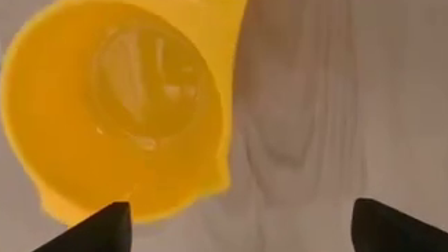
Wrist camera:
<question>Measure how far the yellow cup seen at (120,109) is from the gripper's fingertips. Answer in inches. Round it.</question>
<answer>It's 3 in.</answer>
